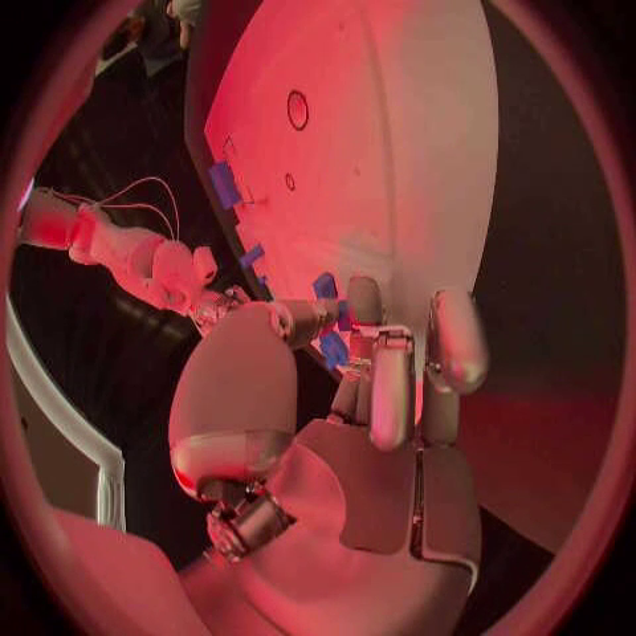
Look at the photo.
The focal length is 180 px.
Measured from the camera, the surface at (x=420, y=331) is 12.1 centimetres away.
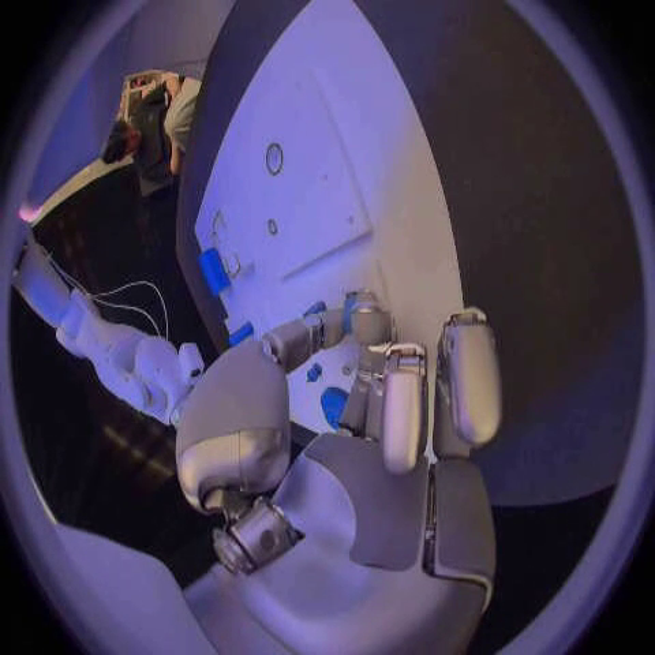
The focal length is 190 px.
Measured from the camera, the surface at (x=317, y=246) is 14.2 centimetres away.
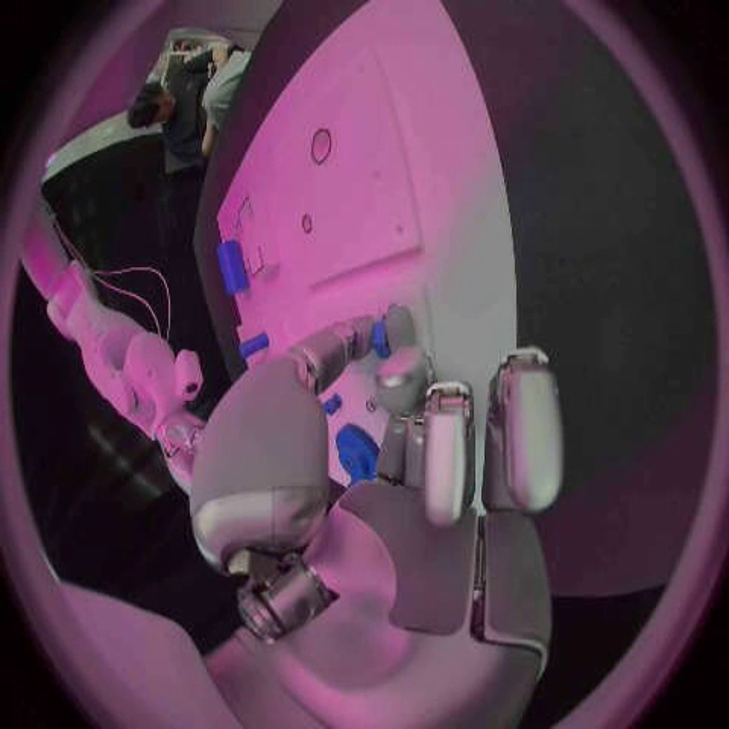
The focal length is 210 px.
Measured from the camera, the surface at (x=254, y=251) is 18.9 centimetres away.
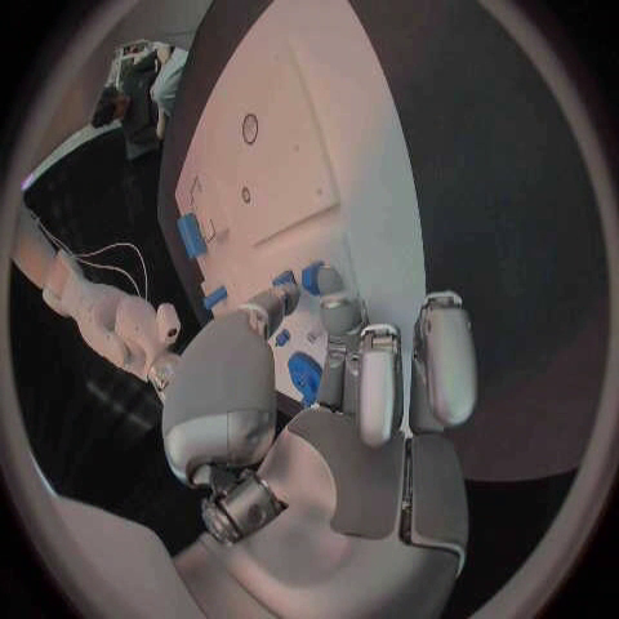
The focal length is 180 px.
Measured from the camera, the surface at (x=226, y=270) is 23.9 centimetres away.
